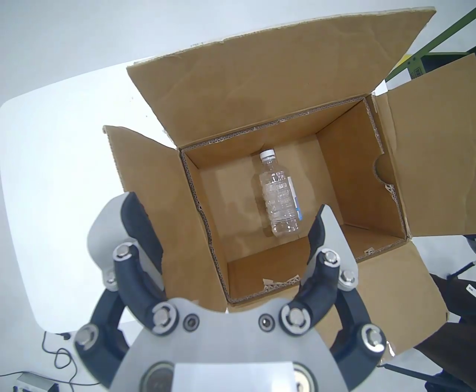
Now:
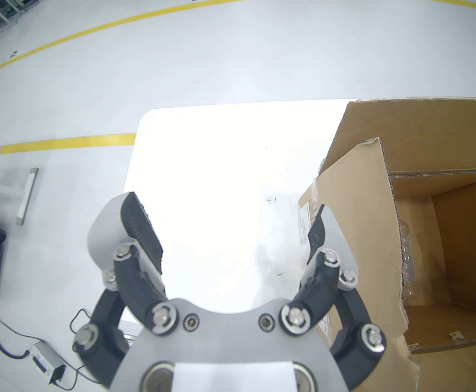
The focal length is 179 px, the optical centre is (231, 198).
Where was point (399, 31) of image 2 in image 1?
out of view
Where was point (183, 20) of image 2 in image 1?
out of view
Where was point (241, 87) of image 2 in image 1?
[134, 40]
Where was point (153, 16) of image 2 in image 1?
out of view
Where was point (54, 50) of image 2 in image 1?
out of view
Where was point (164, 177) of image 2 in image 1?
[44, 180]
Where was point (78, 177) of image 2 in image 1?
out of view
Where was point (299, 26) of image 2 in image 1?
out of view
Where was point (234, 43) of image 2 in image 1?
out of view
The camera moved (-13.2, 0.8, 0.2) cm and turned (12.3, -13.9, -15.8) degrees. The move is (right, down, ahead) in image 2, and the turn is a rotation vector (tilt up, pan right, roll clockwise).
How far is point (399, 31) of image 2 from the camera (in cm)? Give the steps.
Same point in image 1: out of view, so can't triangulate
Depth by eye ≈ 120.5 cm
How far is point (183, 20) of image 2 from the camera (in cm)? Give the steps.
Same point in image 1: out of view, so can't triangulate
Depth by eye ≈ 153.3 cm
